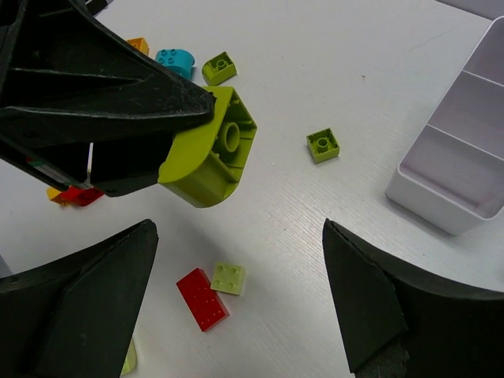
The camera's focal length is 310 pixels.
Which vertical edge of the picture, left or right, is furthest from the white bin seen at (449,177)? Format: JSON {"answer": "left"}
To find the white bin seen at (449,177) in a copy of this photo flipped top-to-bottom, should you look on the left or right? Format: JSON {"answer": "right"}
